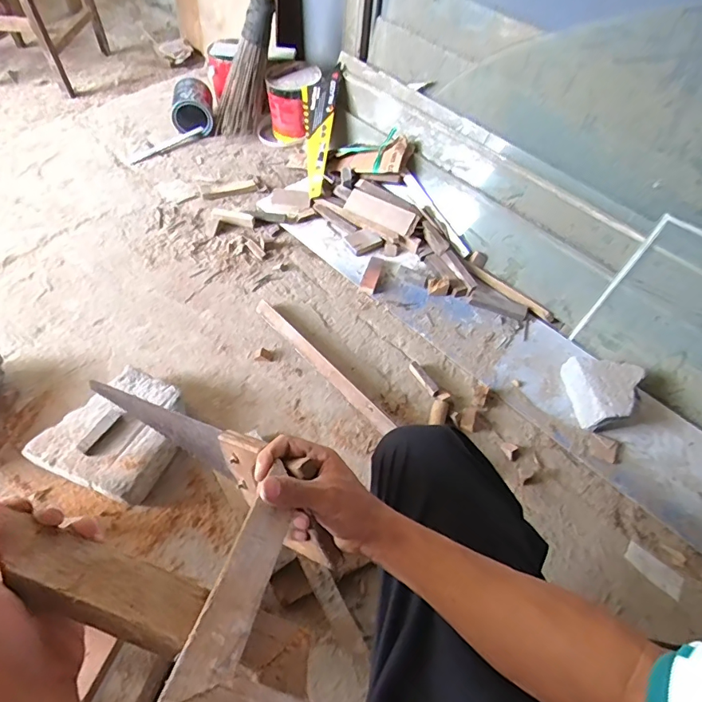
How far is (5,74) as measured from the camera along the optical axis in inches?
60.55

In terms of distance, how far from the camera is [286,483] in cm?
36.4

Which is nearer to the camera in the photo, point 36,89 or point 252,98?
point 252,98

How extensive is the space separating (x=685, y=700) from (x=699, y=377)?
786mm

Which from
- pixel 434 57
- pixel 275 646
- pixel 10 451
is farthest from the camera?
pixel 434 57

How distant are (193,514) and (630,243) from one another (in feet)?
3.25

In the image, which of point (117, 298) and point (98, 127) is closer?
point (117, 298)

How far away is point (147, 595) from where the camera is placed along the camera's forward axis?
292mm

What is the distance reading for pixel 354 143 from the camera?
1.22 m

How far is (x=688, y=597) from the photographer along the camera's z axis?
741 millimetres

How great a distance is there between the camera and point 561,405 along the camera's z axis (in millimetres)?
896

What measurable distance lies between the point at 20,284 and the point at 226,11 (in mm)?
1031

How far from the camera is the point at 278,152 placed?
127.9 centimetres

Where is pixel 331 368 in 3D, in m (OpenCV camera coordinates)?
(-0.037, 0.033, 0.879)

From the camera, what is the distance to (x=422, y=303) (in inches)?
40.07

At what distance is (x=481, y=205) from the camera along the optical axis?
1.07 metres

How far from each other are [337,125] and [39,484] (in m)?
1.05

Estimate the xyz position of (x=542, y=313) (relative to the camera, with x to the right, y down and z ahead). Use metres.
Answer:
(0.429, -0.083, 1.030)

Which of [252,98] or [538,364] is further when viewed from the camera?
[252,98]

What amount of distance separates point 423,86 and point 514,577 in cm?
108.3

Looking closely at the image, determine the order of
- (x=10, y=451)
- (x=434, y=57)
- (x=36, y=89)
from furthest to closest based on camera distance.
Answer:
(x=36, y=89) → (x=434, y=57) → (x=10, y=451)

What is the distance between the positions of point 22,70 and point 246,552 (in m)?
1.95

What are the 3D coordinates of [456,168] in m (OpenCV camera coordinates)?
(0.249, -0.429, 1.085)
